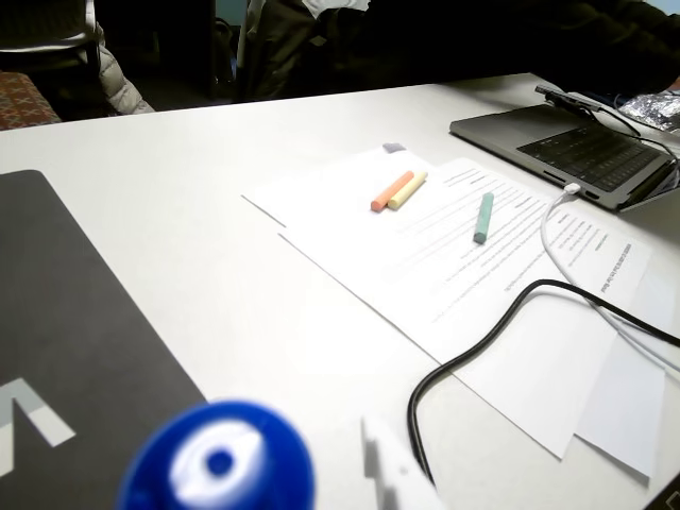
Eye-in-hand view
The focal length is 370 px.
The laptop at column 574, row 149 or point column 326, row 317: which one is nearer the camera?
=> point column 326, row 317
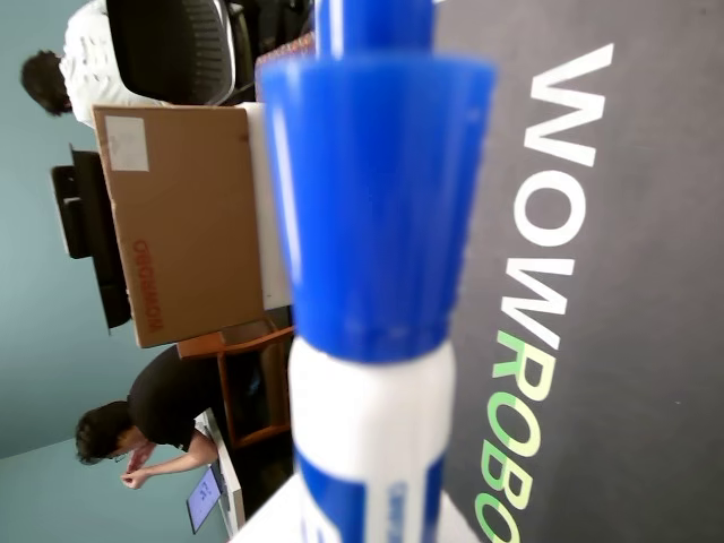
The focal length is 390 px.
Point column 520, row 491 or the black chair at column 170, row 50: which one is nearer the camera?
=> point column 520, row 491
